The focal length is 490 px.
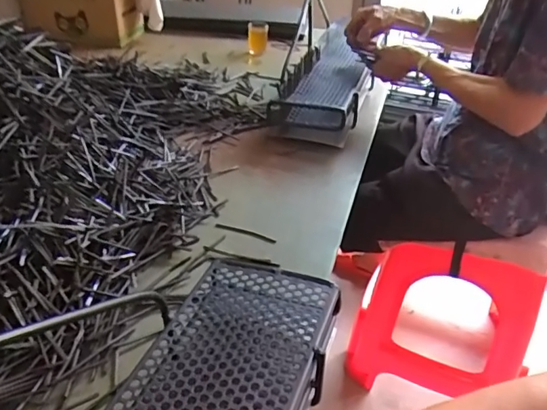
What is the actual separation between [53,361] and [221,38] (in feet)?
4.00

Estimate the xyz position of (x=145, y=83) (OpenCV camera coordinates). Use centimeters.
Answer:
(-28.2, -26.7, 108.3)

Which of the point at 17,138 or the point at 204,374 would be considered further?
the point at 17,138

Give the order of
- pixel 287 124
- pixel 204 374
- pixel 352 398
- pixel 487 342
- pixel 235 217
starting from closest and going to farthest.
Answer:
pixel 204 374 < pixel 235 217 < pixel 287 124 < pixel 352 398 < pixel 487 342

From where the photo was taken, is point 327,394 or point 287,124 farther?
point 327,394

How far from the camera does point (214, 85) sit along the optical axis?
1.20 m

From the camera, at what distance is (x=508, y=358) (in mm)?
1035

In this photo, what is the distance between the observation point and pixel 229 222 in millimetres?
731

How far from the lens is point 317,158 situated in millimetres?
912

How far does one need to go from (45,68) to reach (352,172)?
52.0cm

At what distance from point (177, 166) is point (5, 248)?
1.184 feet

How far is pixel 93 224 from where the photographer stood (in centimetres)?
62.7

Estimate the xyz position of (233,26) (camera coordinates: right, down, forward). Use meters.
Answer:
(-0.122, -0.548, 1.512)

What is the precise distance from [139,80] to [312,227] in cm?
57.3

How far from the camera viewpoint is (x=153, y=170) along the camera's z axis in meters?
0.78

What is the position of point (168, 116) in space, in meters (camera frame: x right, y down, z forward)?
(-0.216, -0.184, 1.015)

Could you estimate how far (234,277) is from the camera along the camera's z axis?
0.52 m

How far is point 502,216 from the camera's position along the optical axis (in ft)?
2.92

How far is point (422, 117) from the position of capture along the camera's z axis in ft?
3.84

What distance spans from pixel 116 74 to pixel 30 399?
0.74 metres

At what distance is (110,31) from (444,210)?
1.11 metres

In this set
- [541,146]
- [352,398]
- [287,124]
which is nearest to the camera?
[541,146]

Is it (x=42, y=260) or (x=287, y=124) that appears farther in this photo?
(x=287, y=124)
